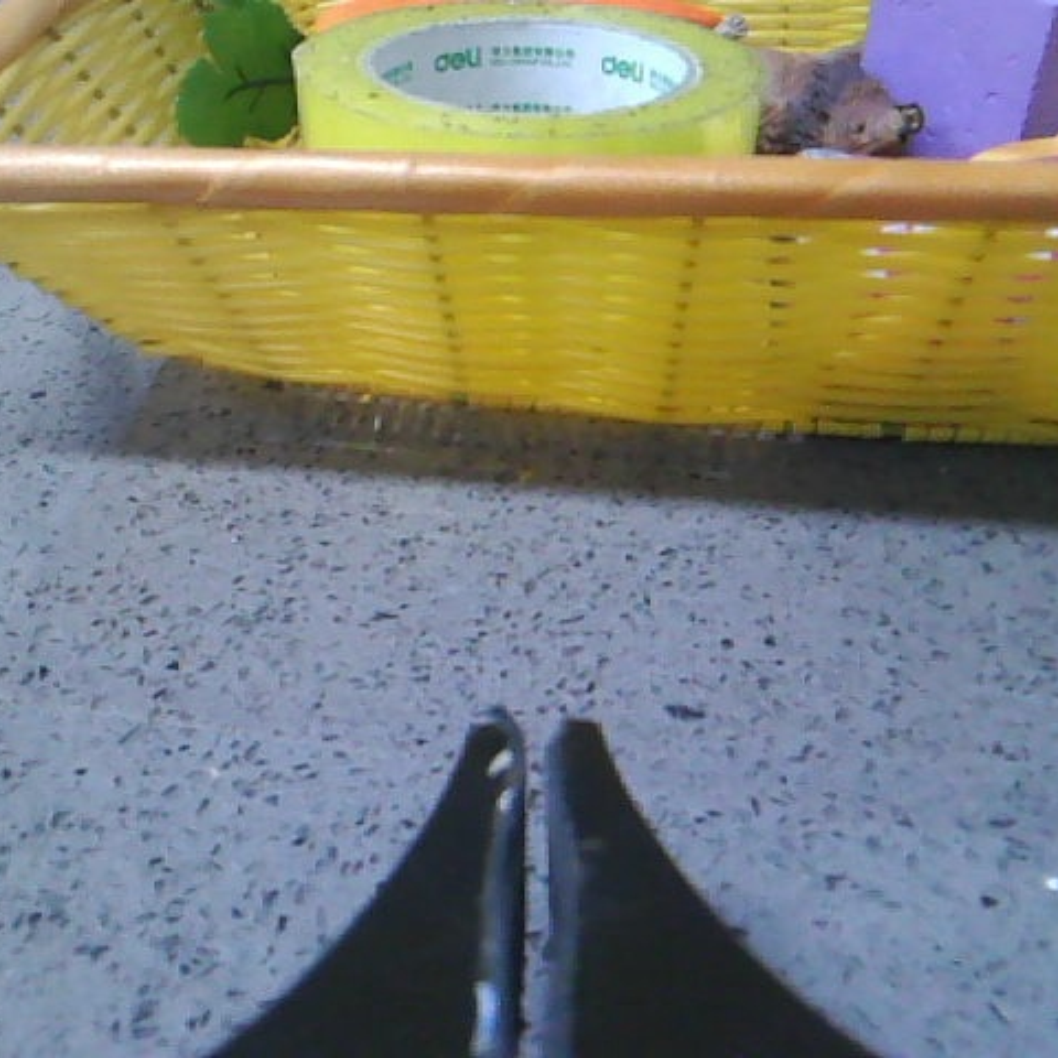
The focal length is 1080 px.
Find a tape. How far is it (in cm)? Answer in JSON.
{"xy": [501, 78], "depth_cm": 30.2}
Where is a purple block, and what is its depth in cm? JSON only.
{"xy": [1001, 71], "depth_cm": 29.8}
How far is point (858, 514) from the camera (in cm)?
21.6
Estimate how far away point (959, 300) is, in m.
0.185
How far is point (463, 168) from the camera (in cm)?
17.3
